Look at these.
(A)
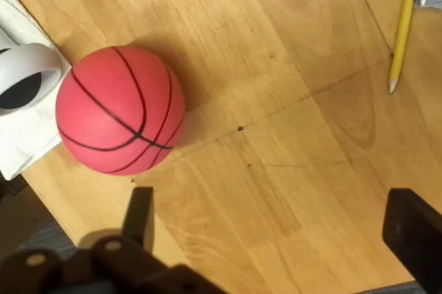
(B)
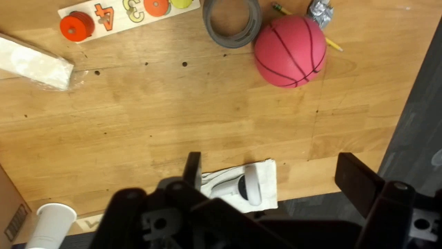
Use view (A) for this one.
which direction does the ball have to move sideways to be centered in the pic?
Right
